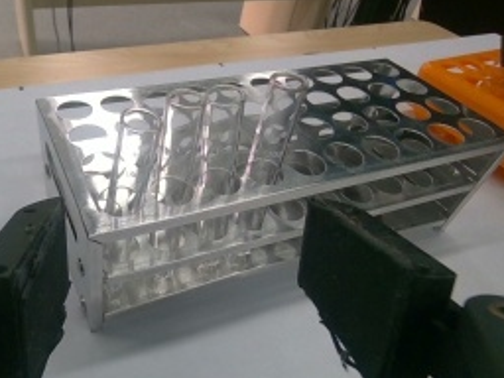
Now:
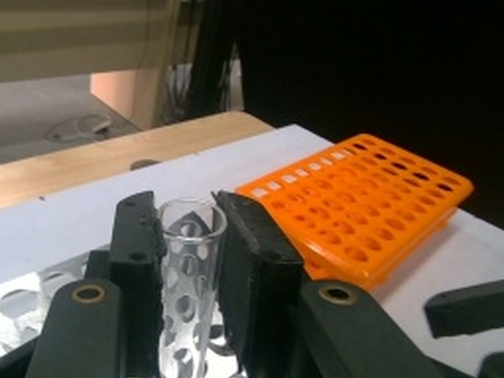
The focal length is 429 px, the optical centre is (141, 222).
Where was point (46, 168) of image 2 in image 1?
[220, 48]
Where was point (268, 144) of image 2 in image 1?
[456, 46]
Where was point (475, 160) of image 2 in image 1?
out of view
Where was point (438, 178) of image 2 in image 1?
out of view
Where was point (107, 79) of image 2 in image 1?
[260, 11]
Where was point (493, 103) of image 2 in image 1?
out of view
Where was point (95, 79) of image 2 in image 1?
[246, 11]
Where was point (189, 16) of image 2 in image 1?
out of view
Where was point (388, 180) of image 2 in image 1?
out of view
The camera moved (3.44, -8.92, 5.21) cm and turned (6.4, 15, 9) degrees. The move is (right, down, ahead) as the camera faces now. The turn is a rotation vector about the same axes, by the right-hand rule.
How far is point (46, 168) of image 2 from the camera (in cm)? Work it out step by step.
Same point in image 1: (220, 48)
Lens distortion: small
With the camera's turn undone = (220, 48) rotated by (-6.4, -15, -9) degrees = (83, 101)
Parallax in y = 101 - 168 = -67 px
Pixels from centre = 101 - 222 = -121 px
Depth = (focal length * move down - pixels from centre * move ahead) / parallax = (429 * (-8.92) - (-121) * 5.21) / (-67) = (-3826.68 - (-630.41)) / (-67) = -3196.27 / (-67) = 47.7 cm
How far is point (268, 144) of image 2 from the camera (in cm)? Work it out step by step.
Same point in image 1: (456, 46)
Lens distortion: small
With the camera's turn undone = (456, 46) rotated by (-6.4, -15, -9) degrees = (279, 87)
Parallax in y = 87 - 144 = -57 px
Pixels from centre = 87 - 222 = -135 px
Depth = (focal length * move down - pixels from centre * move ahead) / parallax = (429 * (-8.92) - (-135) * 5.21) / (-57) = (-3826.68 - (-703.35)) / (-57) = -3123.33 / (-57) = 54.8 cm
